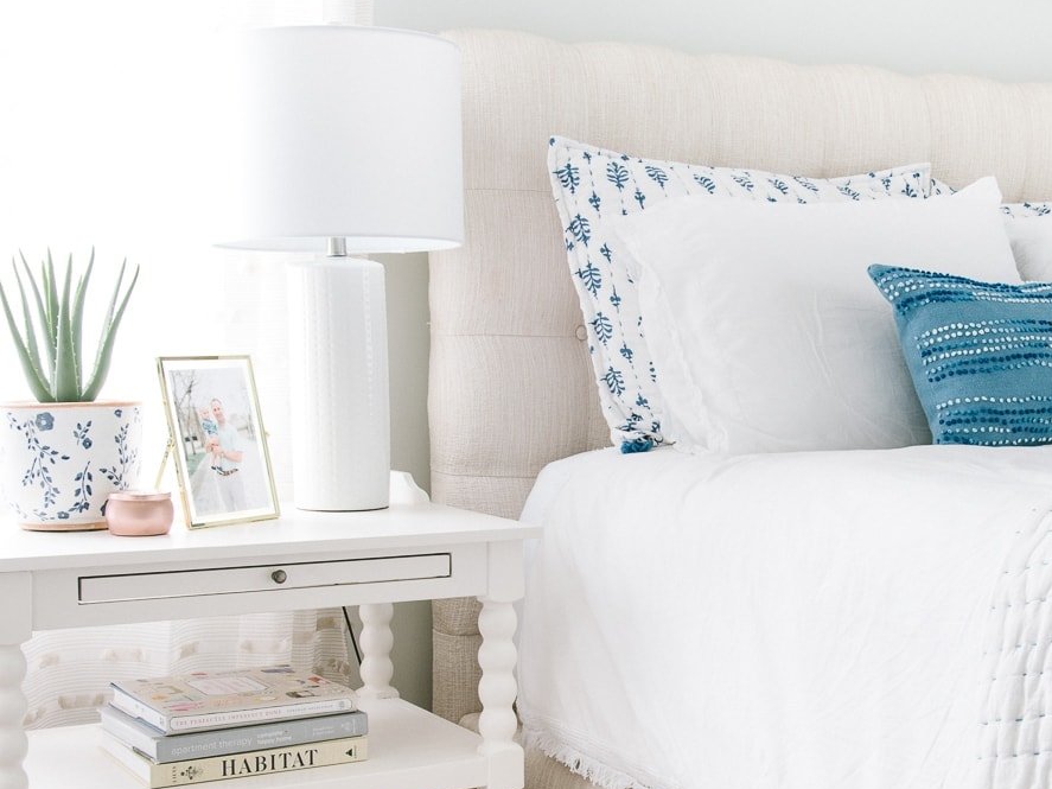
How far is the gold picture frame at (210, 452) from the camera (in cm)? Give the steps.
Edges: (203, 355), (234, 524)
Physical span ≈ 20.7 cm
Span in pixels = √((234 − 203)² + (524 − 355)²) = 172 px
Focal length ≈ 1640 px
Distance = focal length × physical span / span in pixels = 1640 × 20.7 / 172 = 197.4 cm
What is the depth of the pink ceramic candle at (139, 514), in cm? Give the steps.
Edges: (105, 514), (174, 514)
Physical span ≈ 7.9 cm
Span in pixels = 174 − 105 = 69 px
Distance = focal length × physical span / span in pixels = 1640 × 7.9 / 69 = 187.8 cm
